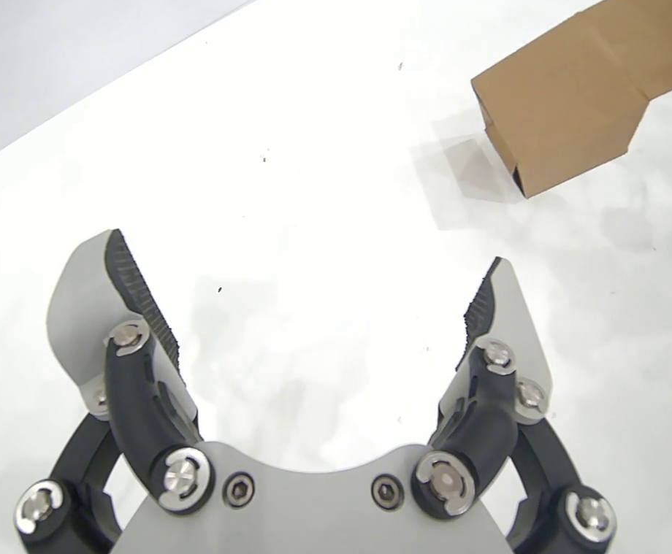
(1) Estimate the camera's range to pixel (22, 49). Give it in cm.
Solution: That's 93.8 cm.
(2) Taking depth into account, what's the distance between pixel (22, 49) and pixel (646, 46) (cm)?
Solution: I get 152.4 cm.
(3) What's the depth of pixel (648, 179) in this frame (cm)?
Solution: About 37.3 cm from the camera.
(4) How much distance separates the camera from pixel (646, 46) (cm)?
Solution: Somewhere near 21.0 cm.
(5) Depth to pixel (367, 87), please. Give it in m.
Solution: It's about 0.317 m away.
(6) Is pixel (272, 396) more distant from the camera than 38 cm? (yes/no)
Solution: no
